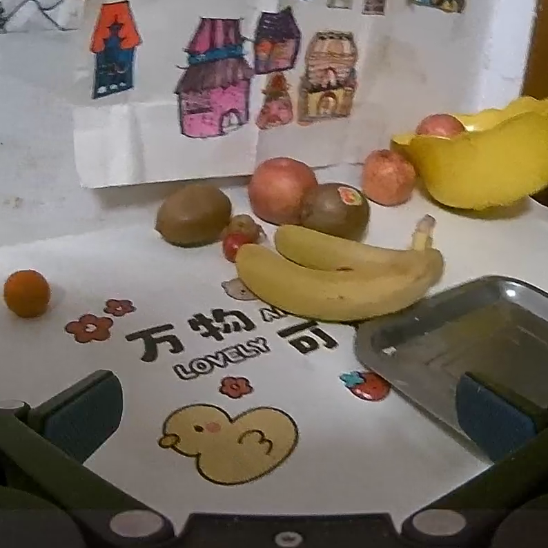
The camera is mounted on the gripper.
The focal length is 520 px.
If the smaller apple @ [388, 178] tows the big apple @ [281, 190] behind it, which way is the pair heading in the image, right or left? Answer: right
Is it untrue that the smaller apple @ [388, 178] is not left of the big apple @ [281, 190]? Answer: no
